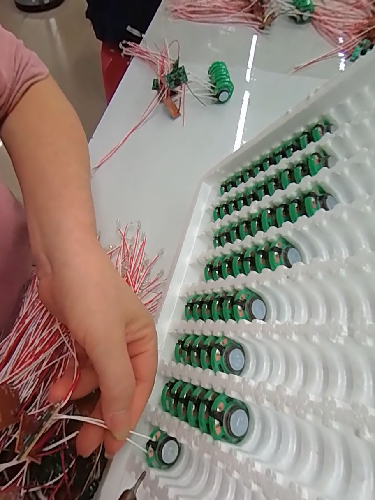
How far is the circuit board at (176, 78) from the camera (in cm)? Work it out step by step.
Edge pixels: (165, 81), (186, 73)
Actual span: about 3.0 cm
Span in the image = sqrt((186 - 165)^2 + (81 - 73)^2) = 22 px
Focal length: about 260 px
Distance from the camera = focal length * actual span / span in the image = 260 * 3.0 / 22 = 35.5 cm
